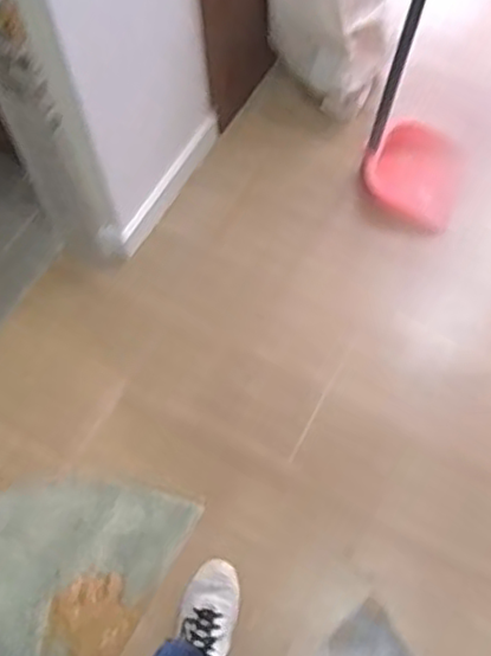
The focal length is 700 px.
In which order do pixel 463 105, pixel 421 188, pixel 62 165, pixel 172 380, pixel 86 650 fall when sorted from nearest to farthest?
pixel 86 650 < pixel 62 165 < pixel 172 380 < pixel 421 188 < pixel 463 105

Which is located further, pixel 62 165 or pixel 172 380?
pixel 172 380

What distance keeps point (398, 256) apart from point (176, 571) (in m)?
0.848

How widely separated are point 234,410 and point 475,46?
54.45 inches

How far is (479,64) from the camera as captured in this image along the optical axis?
6.729ft

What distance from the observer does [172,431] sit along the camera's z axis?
1.518 meters

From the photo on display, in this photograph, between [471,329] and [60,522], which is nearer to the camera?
[60,522]

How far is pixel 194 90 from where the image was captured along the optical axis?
1.679 metres

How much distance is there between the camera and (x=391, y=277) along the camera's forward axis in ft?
5.318

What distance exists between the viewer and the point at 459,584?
4.535ft

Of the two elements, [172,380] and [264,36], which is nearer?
[172,380]

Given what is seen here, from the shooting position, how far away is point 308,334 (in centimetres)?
155.1

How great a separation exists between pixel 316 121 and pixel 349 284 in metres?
0.556

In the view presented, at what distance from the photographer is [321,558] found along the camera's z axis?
138.4 centimetres

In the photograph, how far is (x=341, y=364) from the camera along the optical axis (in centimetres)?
152.3

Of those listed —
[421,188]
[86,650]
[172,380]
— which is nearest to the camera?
[86,650]

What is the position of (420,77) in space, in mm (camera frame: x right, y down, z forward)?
(512, -732, 2006)

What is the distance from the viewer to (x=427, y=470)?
56.74 inches

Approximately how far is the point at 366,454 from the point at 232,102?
1.017 metres

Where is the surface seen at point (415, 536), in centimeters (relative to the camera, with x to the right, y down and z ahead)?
(34.4, 42.0, 141.7)

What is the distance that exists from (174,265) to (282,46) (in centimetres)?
67.3

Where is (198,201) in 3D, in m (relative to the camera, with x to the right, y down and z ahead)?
(-0.114, -0.306, 1.702)

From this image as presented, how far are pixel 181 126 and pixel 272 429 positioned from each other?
77.6 cm
